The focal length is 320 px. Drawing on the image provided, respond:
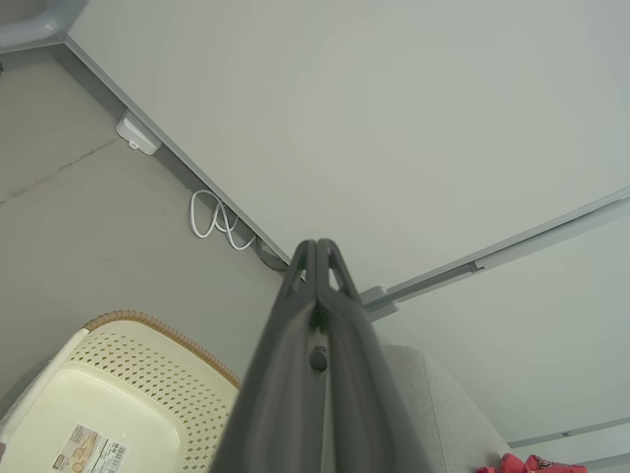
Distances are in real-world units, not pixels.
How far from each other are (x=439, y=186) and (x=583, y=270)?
48.9 cm

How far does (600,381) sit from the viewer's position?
3.646ft

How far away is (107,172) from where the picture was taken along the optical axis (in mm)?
641

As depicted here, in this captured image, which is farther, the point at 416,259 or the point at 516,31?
the point at 416,259

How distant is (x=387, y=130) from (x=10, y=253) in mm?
664

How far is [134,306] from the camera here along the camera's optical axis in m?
0.568

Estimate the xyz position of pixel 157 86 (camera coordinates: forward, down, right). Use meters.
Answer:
(0.647, -0.306, -0.320)

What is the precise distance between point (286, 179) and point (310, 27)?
313 mm

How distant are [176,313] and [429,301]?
2.267 feet

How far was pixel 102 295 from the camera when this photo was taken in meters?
0.534

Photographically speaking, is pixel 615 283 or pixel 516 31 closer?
pixel 516 31

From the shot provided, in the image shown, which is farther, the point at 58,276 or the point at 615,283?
the point at 615,283

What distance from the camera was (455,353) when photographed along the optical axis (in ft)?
3.591

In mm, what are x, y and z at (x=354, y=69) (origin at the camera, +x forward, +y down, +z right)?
(591, -316, 75)

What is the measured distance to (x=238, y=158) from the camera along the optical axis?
73.0 centimetres

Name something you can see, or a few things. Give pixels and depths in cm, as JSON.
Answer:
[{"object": "basket", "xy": [121, 388], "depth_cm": 47.8}]

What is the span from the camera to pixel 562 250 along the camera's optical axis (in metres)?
0.787

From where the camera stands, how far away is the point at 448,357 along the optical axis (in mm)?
1113
